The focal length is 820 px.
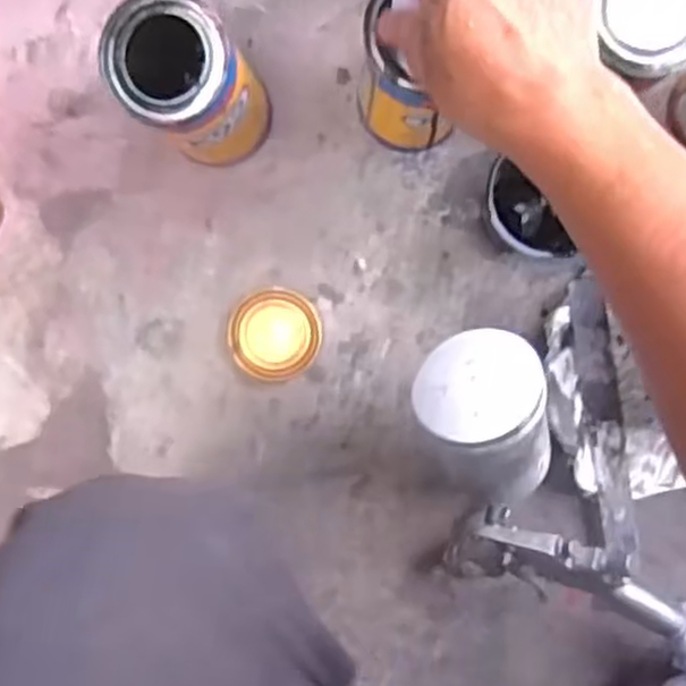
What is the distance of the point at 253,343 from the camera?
1.936ft

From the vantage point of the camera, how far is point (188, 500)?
0.35 metres

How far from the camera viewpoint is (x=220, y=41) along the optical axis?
47.7 cm

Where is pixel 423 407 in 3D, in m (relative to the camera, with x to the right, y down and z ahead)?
(0.049, 0.041, 0.499)

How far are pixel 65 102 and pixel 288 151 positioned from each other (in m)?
0.16

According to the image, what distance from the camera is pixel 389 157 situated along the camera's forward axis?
23.58 inches

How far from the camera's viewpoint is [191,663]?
0.33m

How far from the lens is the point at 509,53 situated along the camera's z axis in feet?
1.17

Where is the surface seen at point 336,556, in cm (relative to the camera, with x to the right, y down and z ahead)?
(-0.5, 16.1, 60.7)

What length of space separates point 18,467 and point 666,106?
0.53 m

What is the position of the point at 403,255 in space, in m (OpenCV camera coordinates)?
(0.044, -0.061, 0.602)

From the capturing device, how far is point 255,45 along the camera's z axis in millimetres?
599

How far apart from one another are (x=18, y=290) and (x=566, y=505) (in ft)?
1.41

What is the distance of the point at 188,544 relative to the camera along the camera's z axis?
338 millimetres

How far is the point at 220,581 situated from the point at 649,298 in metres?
0.20

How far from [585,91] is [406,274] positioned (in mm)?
268

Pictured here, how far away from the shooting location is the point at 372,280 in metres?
0.60
